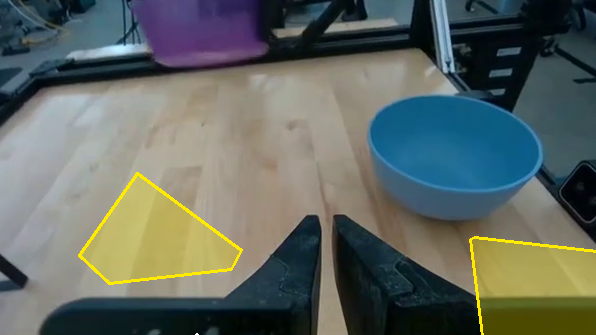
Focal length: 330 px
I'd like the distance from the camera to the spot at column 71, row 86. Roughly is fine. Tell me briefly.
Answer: Estimated at 61 cm.
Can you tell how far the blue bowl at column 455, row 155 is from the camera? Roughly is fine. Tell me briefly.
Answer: About 36 cm from the camera.
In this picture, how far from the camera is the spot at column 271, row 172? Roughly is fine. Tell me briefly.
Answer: Approximately 39 cm.
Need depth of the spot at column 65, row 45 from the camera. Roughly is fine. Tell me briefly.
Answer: It's about 316 cm away.
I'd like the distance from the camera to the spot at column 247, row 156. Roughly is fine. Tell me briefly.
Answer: The camera is 42 cm from the spot at column 247, row 156.
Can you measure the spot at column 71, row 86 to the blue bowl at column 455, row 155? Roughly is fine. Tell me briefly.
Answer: Approximately 66 cm.
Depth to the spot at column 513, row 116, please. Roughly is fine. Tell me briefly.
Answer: I'd say 31 cm.
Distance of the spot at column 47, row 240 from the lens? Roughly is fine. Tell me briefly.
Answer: I'd estimate 34 cm.
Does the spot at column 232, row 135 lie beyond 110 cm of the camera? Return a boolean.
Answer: false
